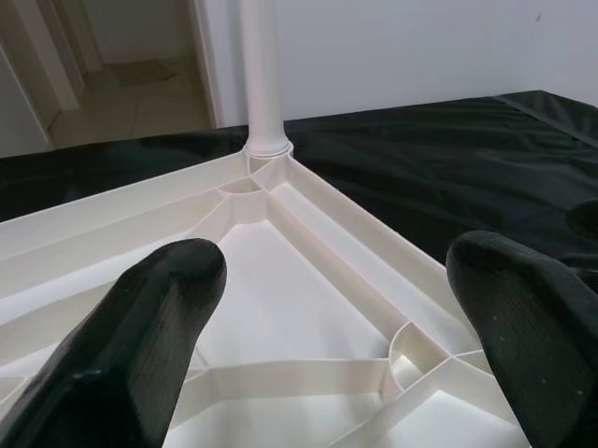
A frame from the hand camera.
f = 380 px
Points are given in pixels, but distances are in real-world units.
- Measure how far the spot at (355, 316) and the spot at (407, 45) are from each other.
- 42.2 centimeters
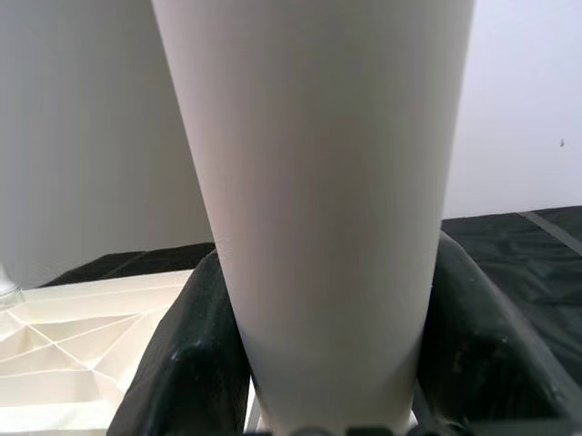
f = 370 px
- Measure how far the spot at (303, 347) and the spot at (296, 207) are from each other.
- 2.3 centimeters
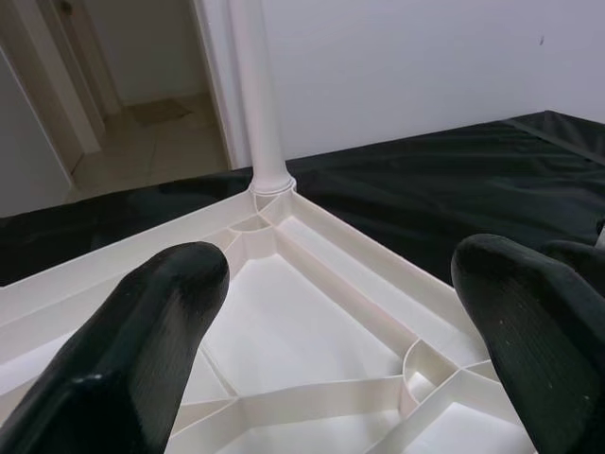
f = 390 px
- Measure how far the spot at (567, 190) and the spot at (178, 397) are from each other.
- 45.8 centimeters
